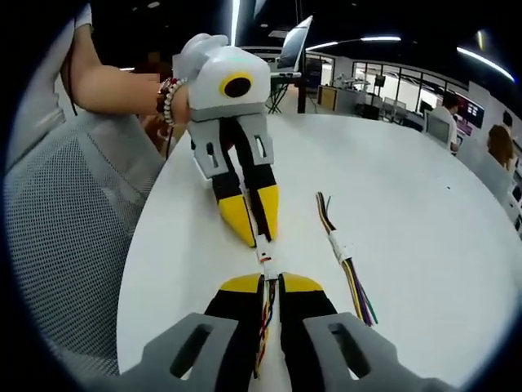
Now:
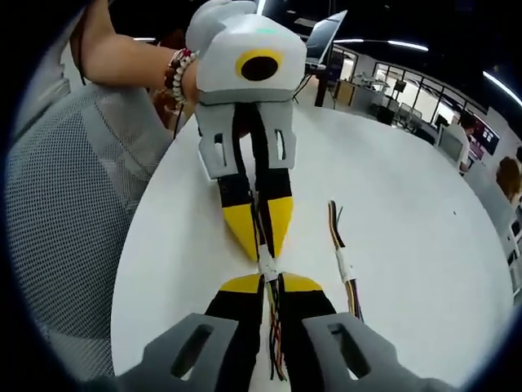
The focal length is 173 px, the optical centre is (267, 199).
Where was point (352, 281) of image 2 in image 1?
[348, 260]
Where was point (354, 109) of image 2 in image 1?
[338, 111]
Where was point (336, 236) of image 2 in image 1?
[326, 222]
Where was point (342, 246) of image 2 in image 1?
[333, 229]
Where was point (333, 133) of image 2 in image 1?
[316, 134]
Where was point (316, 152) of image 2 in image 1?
[301, 153]
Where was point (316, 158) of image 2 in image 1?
[301, 158]
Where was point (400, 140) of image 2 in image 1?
[385, 131]
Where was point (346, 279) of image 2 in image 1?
[341, 259]
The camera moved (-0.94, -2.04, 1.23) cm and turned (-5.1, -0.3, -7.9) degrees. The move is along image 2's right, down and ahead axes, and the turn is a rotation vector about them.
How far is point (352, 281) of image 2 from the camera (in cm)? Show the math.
In image 1: (348, 260)
Lens distortion: too large to triangulate
Estimated depth ≈ 12.6 cm
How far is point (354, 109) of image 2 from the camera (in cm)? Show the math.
In image 1: (338, 111)
Lens distortion: too large to triangulate
Estimated depth ≈ 410.3 cm
